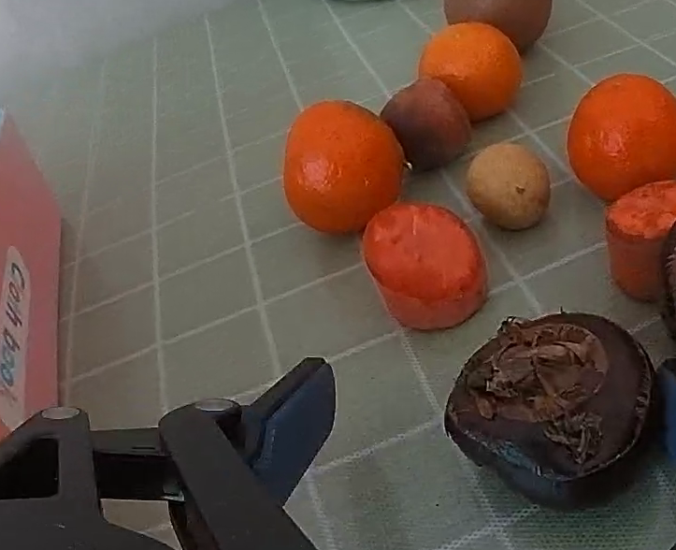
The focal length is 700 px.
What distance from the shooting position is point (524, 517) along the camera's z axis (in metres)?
0.143

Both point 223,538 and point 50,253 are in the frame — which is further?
point 50,253

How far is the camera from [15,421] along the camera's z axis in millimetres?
179

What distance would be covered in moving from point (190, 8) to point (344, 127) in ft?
1.047

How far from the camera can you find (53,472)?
9.5 centimetres

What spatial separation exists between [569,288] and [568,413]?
6.4 cm

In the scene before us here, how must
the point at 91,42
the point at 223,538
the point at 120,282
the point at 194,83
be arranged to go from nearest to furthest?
the point at 223,538
the point at 120,282
the point at 194,83
the point at 91,42

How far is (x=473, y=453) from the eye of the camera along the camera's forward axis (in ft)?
0.460

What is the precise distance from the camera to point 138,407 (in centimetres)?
20.6

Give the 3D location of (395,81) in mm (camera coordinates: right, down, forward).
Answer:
(24, -86, 303)

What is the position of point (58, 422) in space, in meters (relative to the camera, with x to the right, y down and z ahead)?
(-0.043, 0.022, 0.098)

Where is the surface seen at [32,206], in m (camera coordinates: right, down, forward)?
(-0.125, -0.024, 0.263)

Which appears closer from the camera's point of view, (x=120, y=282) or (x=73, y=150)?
(x=120, y=282)

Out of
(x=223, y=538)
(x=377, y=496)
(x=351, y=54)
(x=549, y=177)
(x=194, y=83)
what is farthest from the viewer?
(x=194, y=83)

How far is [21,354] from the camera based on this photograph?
0.202 m

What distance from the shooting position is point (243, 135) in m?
0.307

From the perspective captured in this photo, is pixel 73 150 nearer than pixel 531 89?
No

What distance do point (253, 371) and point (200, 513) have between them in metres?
0.124

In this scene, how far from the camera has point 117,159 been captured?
330 millimetres

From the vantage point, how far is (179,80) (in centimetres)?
37.6

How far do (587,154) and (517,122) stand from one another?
0.063 m

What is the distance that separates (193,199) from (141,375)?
0.297ft

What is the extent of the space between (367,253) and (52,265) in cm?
14.8
